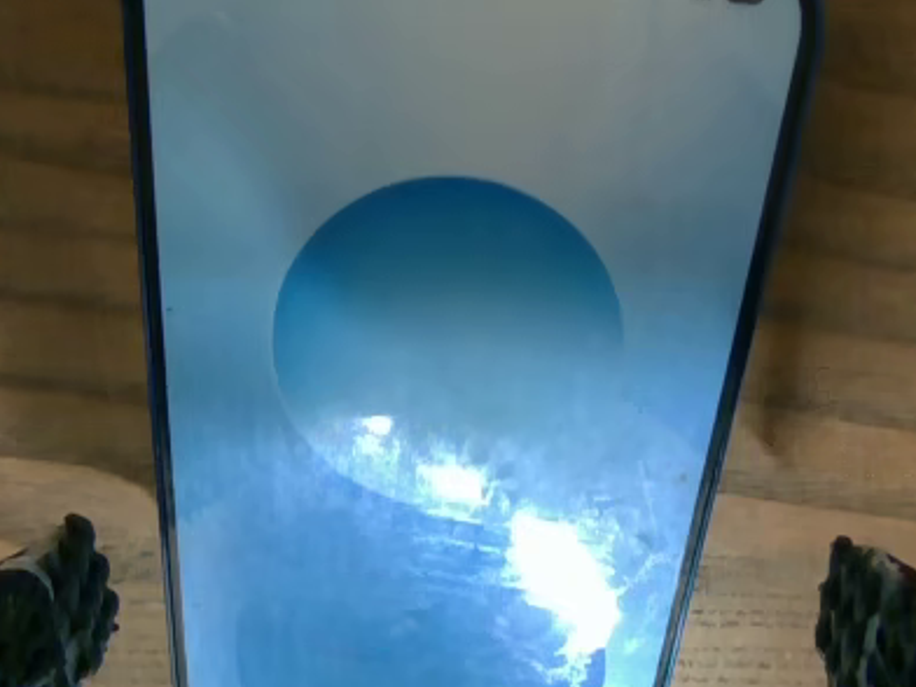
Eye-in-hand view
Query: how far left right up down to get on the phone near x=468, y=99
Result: 0.1 cm right, 5.7 cm up
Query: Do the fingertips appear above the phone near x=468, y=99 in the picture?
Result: No
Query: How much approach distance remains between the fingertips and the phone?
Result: About 1.6 cm
